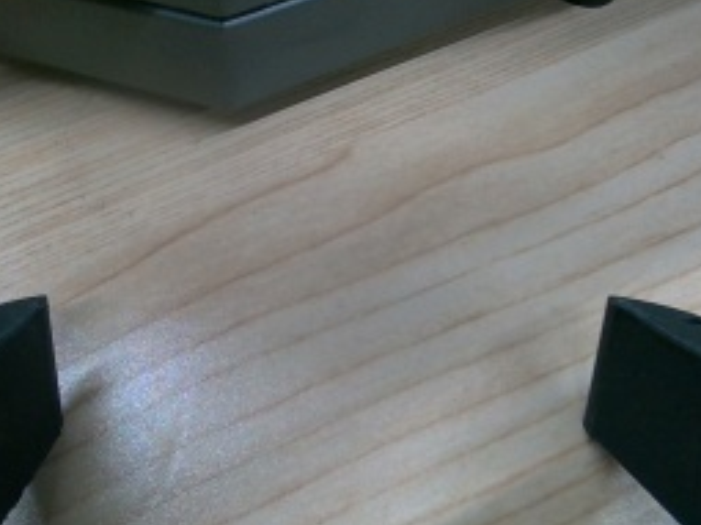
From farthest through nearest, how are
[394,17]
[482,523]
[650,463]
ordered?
1. [394,17]
2. [482,523]
3. [650,463]

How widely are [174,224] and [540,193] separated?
0.09m

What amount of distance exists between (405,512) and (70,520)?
0.212 ft

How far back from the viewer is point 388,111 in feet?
0.54

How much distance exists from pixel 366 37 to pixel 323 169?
0.03 metres

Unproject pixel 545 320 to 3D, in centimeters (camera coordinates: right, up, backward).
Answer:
(4.3, -1.3, -14.0)

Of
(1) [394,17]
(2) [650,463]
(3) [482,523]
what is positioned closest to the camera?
(2) [650,463]

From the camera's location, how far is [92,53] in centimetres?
13.7

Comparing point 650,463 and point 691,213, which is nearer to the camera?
point 650,463

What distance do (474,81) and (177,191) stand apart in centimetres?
8.7

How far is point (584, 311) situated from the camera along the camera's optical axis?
142 mm

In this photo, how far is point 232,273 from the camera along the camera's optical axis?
0.14 m

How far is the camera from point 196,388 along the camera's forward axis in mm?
121

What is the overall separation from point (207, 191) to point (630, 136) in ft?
0.36

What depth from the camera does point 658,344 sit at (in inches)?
3.42

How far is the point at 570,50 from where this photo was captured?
18.2 cm

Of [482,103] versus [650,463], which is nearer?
[650,463]

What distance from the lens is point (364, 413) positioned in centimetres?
12.4

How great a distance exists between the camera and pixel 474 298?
140 mm

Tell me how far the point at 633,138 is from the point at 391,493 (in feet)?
0.37

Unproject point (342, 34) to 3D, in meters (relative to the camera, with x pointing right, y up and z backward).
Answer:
(-0.002, 0.054, -0.144)

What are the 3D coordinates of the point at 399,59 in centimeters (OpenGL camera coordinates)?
(1.3, 5.7, -17.3)
